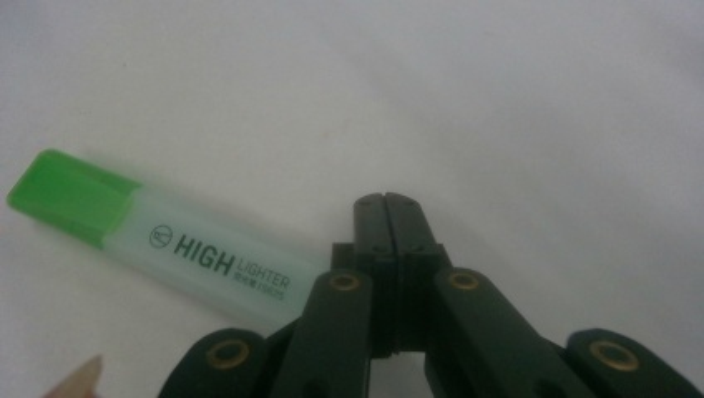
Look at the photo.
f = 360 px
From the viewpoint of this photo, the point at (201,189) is 131 millimetres away.
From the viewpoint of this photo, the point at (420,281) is 77 millimetres away.
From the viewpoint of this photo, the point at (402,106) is 138 millimetres away.
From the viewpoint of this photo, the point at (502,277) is 115 millimetres away.
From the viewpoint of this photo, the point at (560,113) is 133 millimetres away.
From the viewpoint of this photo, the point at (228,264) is 117 millimetres away.
